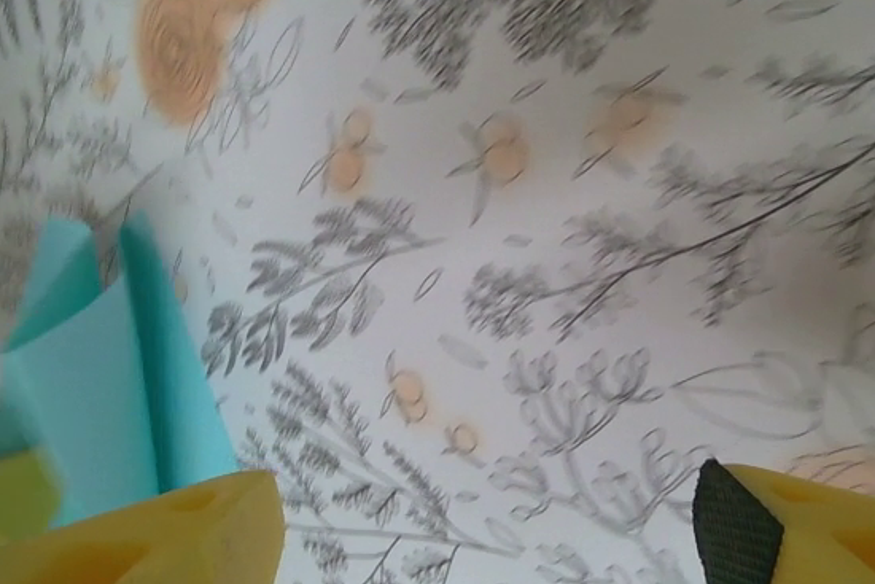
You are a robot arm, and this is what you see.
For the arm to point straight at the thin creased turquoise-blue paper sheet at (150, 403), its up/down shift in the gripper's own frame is 0.075 m down.
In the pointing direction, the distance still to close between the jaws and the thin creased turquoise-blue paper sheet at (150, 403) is 0.118 m.
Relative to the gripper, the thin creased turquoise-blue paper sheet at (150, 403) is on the left.
